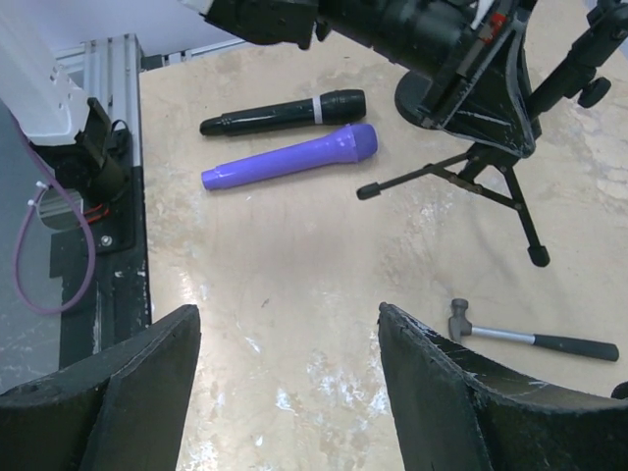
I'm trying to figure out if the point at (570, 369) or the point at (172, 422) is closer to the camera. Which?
The point at (172, 422).
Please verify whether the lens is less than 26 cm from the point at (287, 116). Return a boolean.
False
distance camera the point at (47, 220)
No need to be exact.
~57 cm.
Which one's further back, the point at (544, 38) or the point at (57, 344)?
The point at (544, 38).
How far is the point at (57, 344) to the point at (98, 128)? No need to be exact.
~26 cm.
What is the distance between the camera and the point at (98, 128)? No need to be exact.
~48 cm.
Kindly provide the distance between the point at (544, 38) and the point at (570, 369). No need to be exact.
~48 cm.
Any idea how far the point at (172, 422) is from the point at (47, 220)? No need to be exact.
~57 cm.
